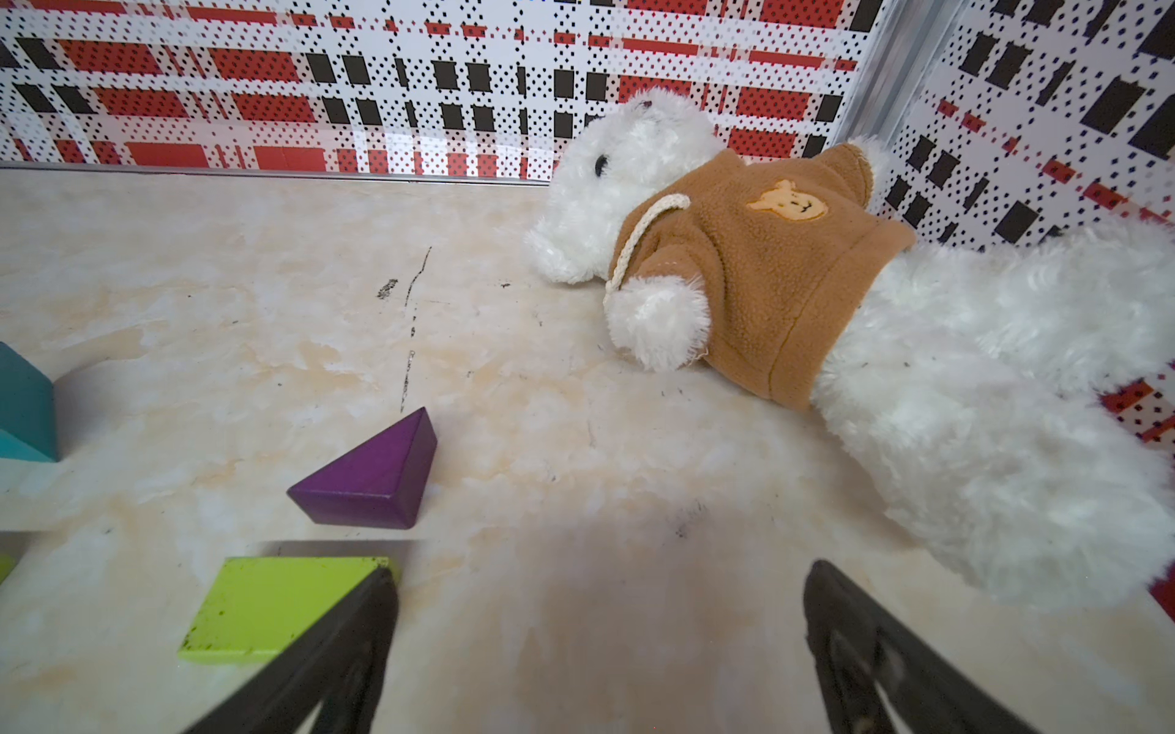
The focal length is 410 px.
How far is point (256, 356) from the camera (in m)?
0.234
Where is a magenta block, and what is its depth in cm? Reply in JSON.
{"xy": [365, 490], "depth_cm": 15.7}
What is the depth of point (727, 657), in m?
0.156
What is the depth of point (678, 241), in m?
0.201
